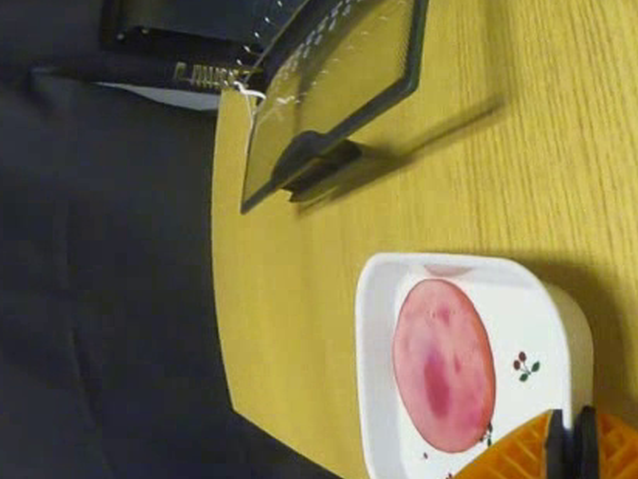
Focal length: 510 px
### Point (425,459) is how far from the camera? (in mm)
~229mm.

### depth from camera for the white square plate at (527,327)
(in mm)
~166mm.

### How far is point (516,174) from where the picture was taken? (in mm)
~193mm.

